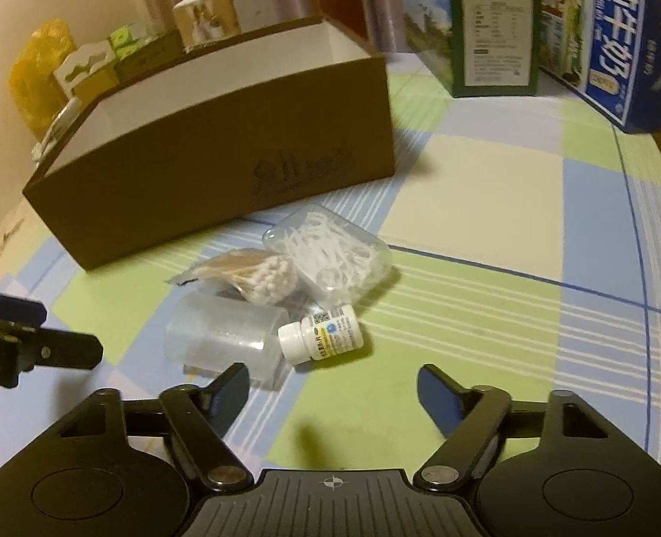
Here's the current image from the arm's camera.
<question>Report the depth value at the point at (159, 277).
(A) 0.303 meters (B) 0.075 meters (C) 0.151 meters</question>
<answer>(A) 0.303 meters</answer>
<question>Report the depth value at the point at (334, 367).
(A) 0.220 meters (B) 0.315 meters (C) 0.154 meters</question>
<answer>(A) 0.220 meters</answer>
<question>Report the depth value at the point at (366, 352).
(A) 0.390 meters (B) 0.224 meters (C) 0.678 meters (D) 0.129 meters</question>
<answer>(B) 0.224 meters</answer>
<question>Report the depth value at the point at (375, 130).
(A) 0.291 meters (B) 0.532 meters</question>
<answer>(A) 0.291 meters</answer>
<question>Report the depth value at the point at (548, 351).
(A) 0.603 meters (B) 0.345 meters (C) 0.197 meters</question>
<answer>(C) 0.197 meters</answer>
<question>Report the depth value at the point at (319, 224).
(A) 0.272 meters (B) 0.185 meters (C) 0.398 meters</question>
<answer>(A) 0.272 meters</answer>
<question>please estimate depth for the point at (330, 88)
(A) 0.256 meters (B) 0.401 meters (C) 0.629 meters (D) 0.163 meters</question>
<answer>(A) 0.256 meters</answer>
